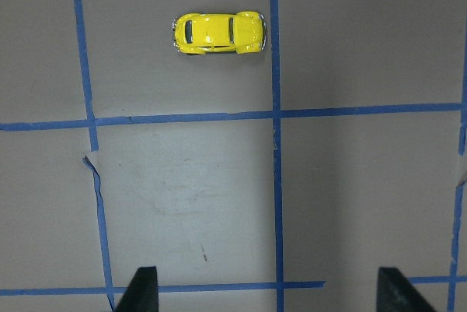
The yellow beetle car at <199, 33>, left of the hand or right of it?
Left, as far as I can tell.

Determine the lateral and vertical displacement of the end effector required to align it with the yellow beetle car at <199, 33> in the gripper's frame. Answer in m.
The gripper should go 0.058 m left and 0.159 m up.

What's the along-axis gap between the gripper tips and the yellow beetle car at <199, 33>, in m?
That'd be 0.277 m.

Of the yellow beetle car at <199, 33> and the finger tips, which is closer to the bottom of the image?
The finger tips are closer to the bottom edge than the yellow beetle car at <199, 33>.

